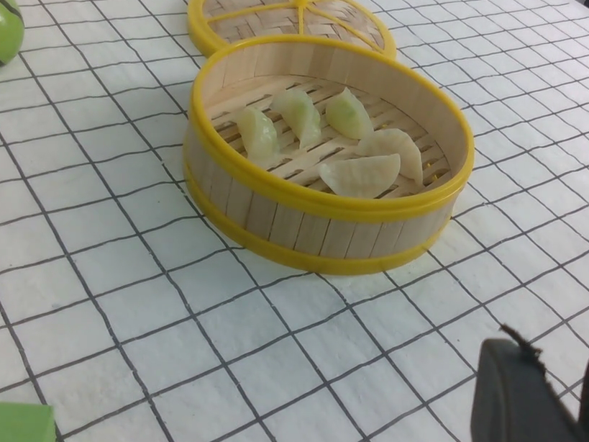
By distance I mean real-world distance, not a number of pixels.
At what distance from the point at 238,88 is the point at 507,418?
482 millimetres

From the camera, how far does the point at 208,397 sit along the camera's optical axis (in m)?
0.367

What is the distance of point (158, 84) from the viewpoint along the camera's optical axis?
0.585 m

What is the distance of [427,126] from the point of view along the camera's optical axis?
1.790 feet

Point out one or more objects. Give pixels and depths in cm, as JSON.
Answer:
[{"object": "white tablecloth", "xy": [127, 301], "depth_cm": 40.4}, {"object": "steamer", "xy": [329, 224], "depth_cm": 41.9}]

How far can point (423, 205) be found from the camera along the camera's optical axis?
1.451 feet

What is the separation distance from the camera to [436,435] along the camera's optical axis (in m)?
0.380

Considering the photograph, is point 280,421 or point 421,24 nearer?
point 280,421

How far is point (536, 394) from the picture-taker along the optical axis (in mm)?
95

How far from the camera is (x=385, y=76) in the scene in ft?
1.846

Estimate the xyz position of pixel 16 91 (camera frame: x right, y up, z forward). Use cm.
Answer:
(-22.5, 10.5, 53.2)

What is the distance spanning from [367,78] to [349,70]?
0.057ft

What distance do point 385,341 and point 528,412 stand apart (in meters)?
0.337

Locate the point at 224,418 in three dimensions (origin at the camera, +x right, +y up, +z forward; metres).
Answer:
(-0.039, -0.109, 0.359)

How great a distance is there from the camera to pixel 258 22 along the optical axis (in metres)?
0.656

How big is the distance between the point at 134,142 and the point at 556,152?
418 millimetres

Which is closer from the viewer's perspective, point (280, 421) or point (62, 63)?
point (280, 421)

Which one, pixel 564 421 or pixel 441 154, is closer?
pixel 564 421
